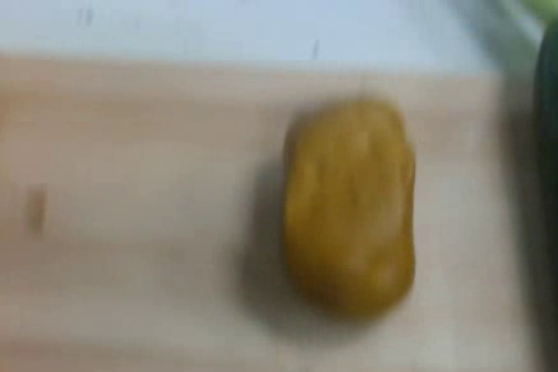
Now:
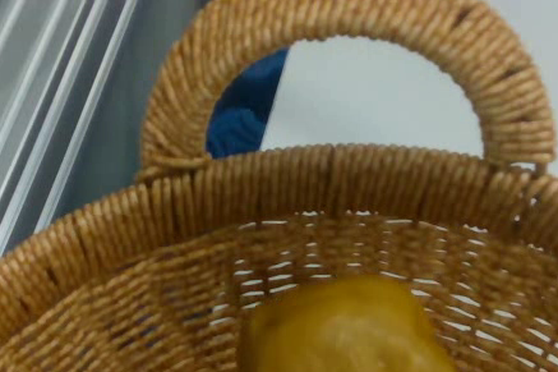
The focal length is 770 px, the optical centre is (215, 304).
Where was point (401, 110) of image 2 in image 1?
out of view
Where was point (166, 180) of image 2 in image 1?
out of view
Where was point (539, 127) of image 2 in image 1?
out of view
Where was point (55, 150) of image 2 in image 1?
out of view
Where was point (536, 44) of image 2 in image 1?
out of view
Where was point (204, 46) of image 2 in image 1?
out of view
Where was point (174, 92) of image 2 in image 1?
out of view
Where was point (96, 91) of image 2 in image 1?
out of view
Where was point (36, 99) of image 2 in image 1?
out of view
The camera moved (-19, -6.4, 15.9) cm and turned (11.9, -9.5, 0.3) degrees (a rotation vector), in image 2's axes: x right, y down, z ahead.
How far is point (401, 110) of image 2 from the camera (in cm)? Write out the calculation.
Same point in image 1: out of view, so can't triangulate
Estimated depth ≈ 34.5 cm
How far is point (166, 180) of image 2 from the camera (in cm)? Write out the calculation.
Same point in image 1: out of view, so can't triangulate
Estimated depth ≈ 21.8 cm
